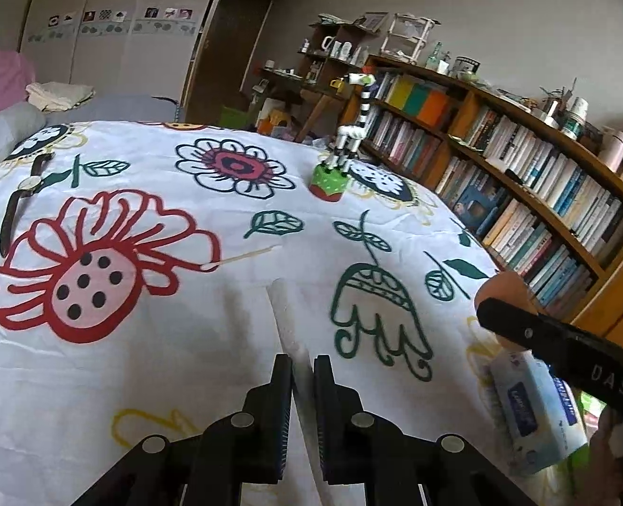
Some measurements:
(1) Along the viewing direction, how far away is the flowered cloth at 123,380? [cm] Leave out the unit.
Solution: 12.2
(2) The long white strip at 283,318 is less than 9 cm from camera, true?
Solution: no
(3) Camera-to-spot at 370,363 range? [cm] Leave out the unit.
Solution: 19.4
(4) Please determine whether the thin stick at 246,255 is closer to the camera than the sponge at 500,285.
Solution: no
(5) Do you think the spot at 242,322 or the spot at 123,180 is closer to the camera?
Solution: spot at 242,322
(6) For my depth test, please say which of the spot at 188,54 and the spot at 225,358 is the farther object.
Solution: spot at 188,54
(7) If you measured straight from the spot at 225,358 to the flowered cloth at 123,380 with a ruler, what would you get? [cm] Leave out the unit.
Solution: 6.2
